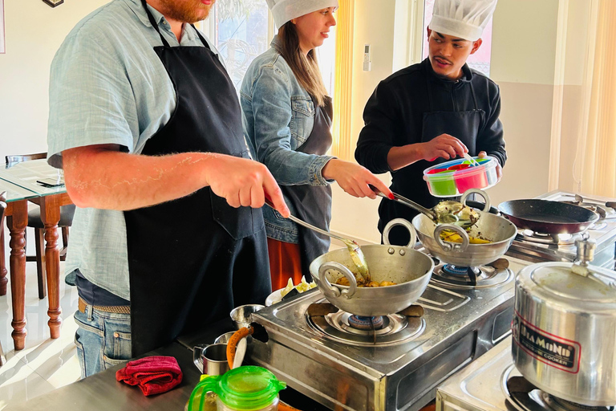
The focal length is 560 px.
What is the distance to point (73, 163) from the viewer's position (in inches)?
45.0

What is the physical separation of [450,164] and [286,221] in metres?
0.65

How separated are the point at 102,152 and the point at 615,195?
9.21ft

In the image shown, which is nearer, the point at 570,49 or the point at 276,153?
the point at 276,153

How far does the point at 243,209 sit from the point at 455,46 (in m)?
1.18

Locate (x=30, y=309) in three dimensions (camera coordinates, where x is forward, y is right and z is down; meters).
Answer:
(3.52, -1.74, 0.65)

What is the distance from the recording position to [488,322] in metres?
1.18

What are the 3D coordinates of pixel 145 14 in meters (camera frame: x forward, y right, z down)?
(1.33, -0.38, -0.45)

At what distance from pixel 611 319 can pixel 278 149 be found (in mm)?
1268

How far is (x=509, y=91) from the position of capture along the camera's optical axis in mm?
3348

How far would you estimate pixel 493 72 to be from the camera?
11.2 feet

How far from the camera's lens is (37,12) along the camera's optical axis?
438 cm

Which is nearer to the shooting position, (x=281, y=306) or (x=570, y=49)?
(x=281, y=306)

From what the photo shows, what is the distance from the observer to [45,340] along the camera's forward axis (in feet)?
10.3

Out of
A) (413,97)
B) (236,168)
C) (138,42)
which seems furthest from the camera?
(413,97)

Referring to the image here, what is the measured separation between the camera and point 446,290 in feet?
4.17

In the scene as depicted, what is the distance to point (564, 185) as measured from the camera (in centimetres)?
321

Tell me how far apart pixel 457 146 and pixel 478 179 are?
0.24 meters

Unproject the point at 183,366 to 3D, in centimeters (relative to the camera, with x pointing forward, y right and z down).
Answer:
(119, -27, 34)

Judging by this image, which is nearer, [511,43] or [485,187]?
[485,187]

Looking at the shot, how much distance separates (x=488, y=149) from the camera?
91.3 inches

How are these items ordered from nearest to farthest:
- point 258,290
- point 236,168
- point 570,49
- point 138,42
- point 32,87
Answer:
point 236,168, point 138,42, point 258,290, point 570,49, point 32,87

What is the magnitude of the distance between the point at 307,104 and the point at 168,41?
75 centimetres
